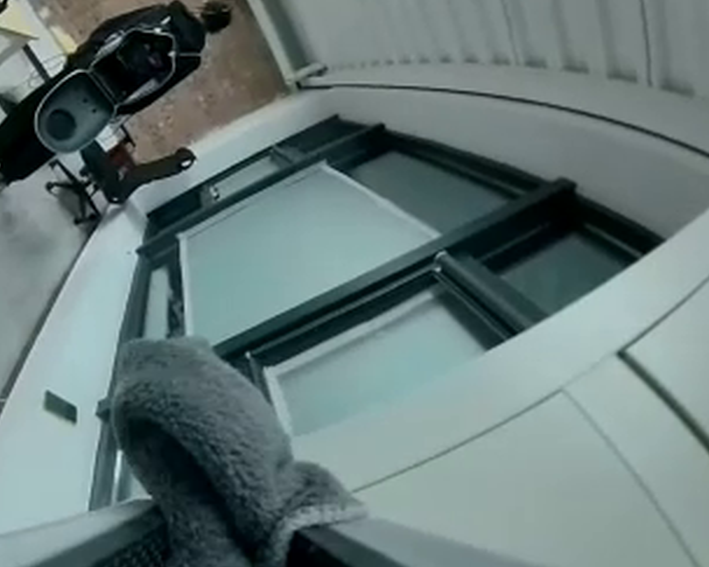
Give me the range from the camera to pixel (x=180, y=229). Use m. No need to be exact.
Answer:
2.7 meters.
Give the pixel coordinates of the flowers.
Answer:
I'd need a view that shows the flowers, and this one doesn't.
